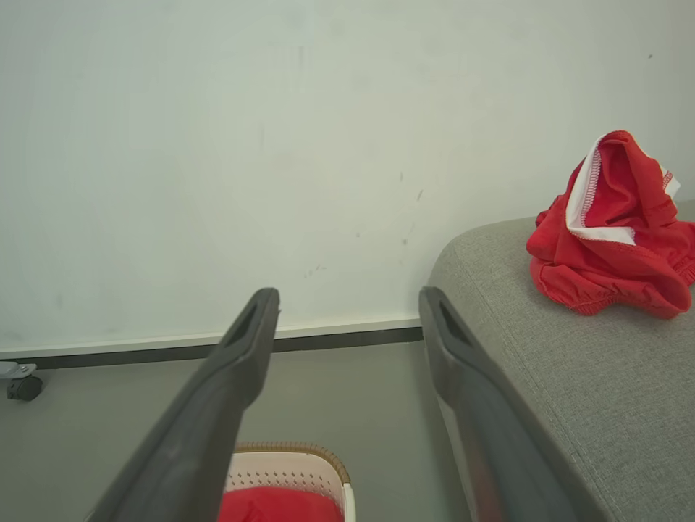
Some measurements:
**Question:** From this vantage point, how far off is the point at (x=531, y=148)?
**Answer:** About 59.3 cm

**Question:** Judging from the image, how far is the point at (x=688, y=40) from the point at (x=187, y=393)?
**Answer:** About 79.6 cm

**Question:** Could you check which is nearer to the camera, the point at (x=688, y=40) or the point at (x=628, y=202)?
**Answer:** The point at (x=628, y=202)

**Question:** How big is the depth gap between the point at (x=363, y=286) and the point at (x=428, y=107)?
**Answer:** About 14.5 cm

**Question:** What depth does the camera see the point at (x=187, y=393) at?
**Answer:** About 7.4 cm

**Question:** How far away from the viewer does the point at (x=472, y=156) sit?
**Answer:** About 60.4 cm

